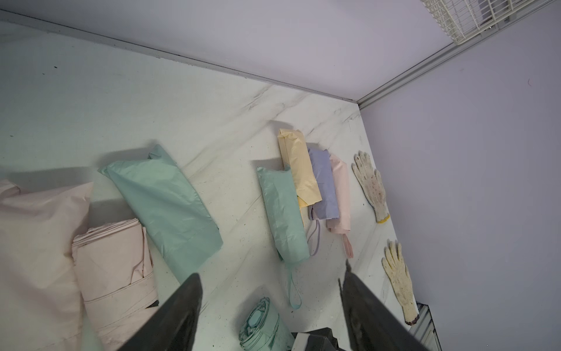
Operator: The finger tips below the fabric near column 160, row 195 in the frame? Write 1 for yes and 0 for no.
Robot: 1
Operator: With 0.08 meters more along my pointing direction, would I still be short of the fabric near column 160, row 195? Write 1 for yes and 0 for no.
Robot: 1
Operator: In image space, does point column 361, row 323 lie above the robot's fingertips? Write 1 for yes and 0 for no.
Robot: 0
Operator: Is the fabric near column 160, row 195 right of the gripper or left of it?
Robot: left
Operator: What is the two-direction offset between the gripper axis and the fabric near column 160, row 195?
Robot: 0.167 meters to the left; 0.069 meters down
